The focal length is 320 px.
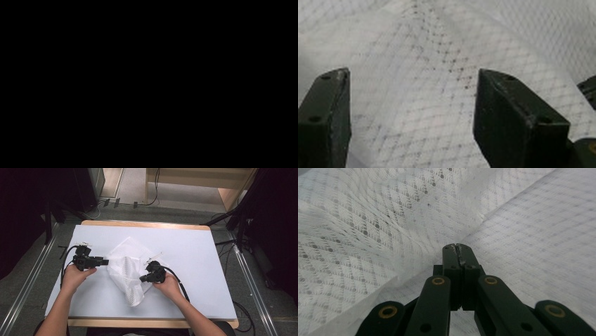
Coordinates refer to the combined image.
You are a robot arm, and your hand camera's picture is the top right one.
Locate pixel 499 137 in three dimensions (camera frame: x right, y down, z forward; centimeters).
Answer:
(1.4, 1.5, 9.5)

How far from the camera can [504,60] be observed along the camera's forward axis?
218 millimetres

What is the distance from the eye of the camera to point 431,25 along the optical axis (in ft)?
0.681

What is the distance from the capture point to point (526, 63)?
0.221 metres

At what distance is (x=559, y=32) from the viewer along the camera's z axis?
29.6 cm

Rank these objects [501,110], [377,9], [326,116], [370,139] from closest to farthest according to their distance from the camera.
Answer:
[326,116]
[501,110]
[370,139]
[377,9]

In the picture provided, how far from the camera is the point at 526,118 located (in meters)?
0.082

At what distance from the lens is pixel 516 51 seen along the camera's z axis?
22.2cm

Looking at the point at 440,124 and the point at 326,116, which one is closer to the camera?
the point at 326,116

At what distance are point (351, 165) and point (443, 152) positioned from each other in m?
0.048

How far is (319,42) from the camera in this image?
0.525ft

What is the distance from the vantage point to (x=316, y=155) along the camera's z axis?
0.072 m

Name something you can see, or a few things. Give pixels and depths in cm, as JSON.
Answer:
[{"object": "netting", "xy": [423, 82], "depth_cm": 18.7}]

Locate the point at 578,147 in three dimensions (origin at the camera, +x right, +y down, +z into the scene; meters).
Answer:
(0.029, 0.014, 0.079)

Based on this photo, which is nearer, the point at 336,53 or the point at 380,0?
the point at 336,53

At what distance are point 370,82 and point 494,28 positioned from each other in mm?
96

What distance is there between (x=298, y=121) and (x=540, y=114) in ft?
0.188
